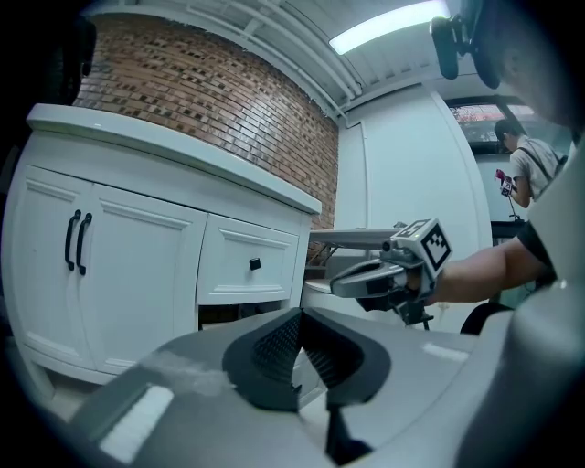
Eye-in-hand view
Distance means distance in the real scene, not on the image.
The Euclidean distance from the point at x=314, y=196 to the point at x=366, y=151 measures 786 mm.
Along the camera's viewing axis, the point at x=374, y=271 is 180 mm out.
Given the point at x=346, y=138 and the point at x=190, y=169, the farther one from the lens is the point at x=346, y=138.
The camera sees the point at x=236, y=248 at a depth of 338 mm.
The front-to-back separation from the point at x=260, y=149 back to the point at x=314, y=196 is 350 mm.
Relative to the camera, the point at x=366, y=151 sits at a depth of 1230 mm.
